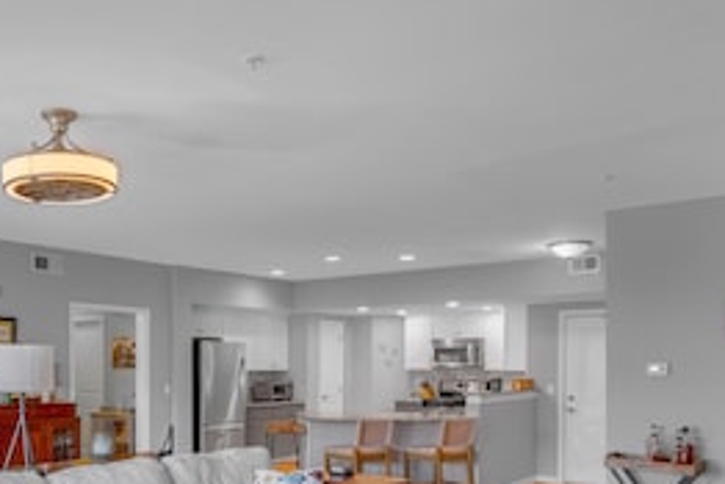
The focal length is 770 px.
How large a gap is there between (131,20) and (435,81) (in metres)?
1.31

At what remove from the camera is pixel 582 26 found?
298 centimetres

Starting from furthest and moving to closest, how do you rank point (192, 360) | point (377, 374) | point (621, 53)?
point (377, 374) > point (192, 360) > point (621, 53)

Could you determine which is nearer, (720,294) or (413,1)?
(413,1)

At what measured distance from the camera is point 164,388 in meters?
8.19

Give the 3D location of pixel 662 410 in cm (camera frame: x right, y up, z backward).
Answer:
(196, -120, -571)

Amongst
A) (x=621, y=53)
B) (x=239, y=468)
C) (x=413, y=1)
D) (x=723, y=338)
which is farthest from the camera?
(x=723, y=338)

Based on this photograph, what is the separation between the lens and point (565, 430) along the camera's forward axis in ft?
29.7

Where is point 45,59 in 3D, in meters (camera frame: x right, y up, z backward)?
(-1.19, 0.68, -2.80)

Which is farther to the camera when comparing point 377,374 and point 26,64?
point 377,374

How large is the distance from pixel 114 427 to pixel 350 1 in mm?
6480

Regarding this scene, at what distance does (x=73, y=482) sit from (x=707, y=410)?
421 cm

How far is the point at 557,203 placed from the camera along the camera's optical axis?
5832 mm

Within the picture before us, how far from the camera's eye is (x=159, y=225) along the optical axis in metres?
6.08

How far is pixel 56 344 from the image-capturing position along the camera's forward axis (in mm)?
6950

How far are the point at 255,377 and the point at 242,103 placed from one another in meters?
6.85

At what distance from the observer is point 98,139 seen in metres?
3.78

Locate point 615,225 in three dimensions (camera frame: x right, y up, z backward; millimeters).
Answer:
(1682, 53, -6039)

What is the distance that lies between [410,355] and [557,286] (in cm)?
292

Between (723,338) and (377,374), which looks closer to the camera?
(723,338)

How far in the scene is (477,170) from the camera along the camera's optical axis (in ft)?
15.8

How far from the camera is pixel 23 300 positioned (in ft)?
21.9

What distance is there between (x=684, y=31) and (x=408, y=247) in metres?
4.58
